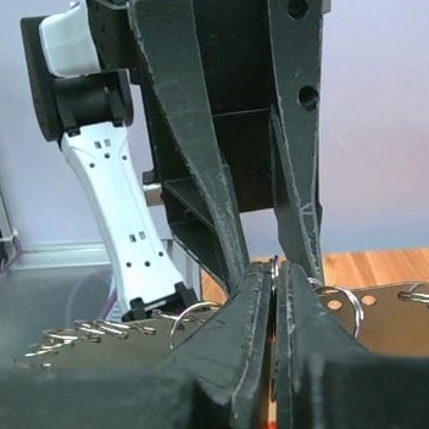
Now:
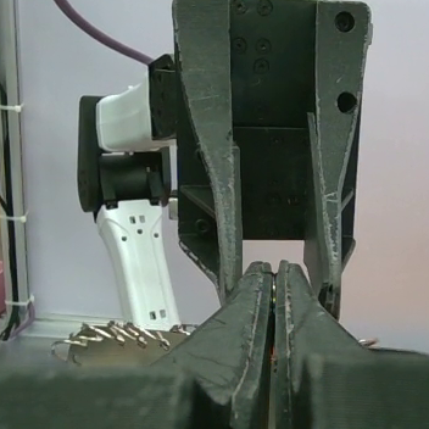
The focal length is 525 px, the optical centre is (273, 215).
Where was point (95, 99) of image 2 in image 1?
[36, 21]
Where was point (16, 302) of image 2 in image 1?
[0, 239]
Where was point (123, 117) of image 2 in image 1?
[68, 42]
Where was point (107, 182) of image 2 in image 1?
[65, 108]
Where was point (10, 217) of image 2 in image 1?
out of view
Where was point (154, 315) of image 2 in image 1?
[133, 237]
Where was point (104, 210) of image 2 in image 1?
[66, 138]
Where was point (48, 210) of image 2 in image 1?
[12, 142]
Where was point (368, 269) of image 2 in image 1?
[345, 165]
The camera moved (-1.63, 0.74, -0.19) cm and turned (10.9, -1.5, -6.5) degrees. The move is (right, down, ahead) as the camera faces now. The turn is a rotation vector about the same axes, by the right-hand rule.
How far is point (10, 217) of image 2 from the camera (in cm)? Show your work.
In image 1: out of view, so can't triangulate
Estimated depth: about 73.2 cm
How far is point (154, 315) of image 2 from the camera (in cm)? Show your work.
In image 1: (133, 237)
Lens distortion: small
Without the rotation = (133, 237) rotated by (-10.9, 1.5, 6.5) degrees = (137, 323)
Disparity in x = 137 - 154 = -17 px
Pixels from centre = 137 - 273 = -136 px
Depth = (focal length * move right - pixels from centre * move ahead) / disparity = (525 * (-1.63) - (-136) * (-0.19)) / (-17) = (-855.75 - 25.84) / (-17) = -881.59 / (-17) = 51.9 cm
